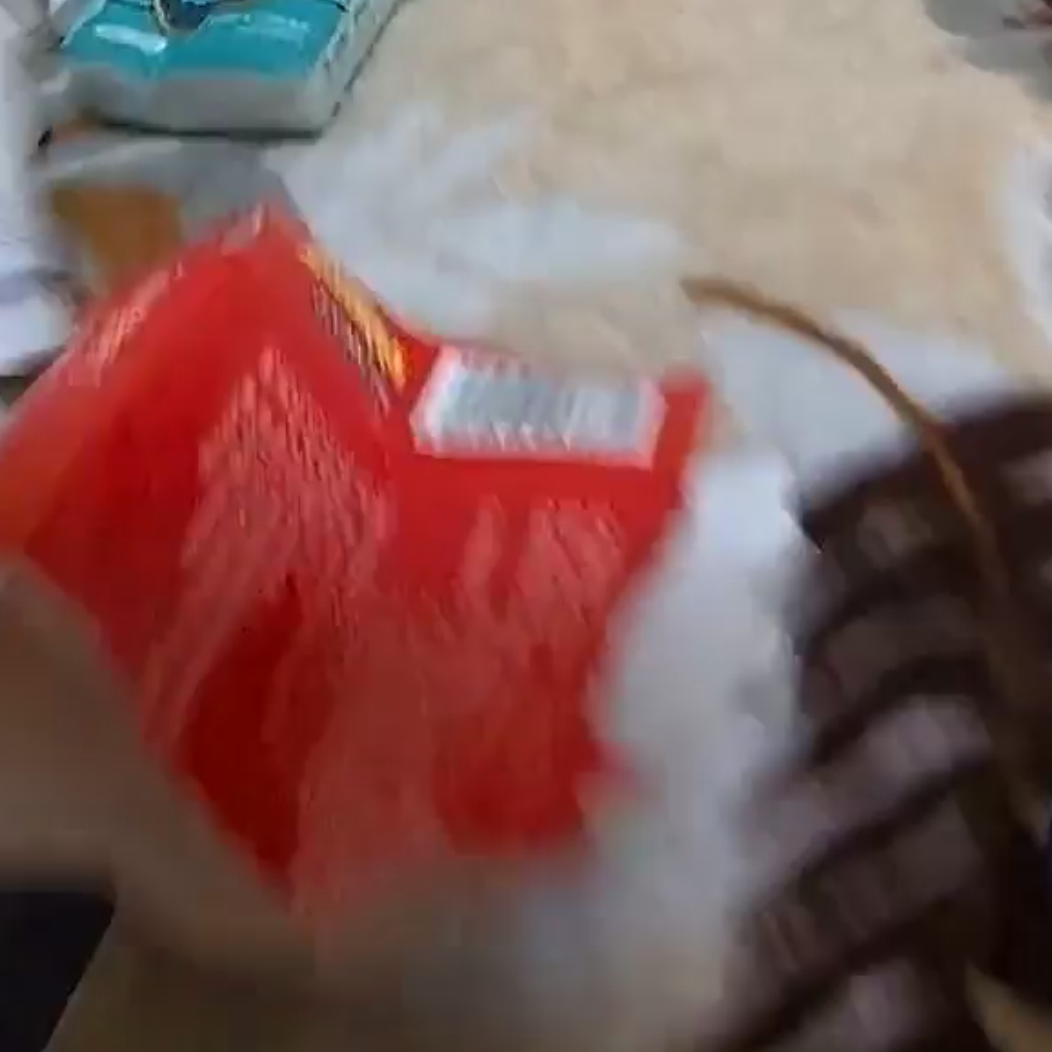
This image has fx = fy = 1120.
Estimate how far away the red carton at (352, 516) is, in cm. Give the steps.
Actual span: about 7.8 cm
Edge pixels: (114, 296), (609, 755)
Apparent span = sqrt((609 - 114)^2 + (755 - 296)^2) = 675 px
Depth = focal length * actual span / apparent span = 1120 * 7.8 / 675 = 12.9 cm
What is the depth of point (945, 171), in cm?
17.1
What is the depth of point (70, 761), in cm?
10.3
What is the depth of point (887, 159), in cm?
17.3
